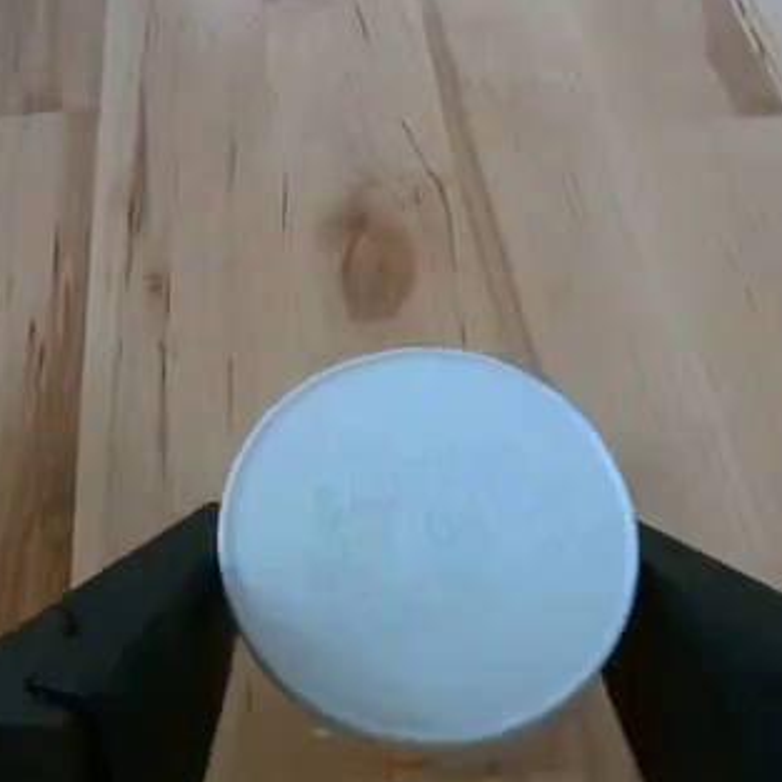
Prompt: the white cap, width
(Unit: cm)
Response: About 4 cm

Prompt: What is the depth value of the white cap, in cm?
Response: About 8 cm

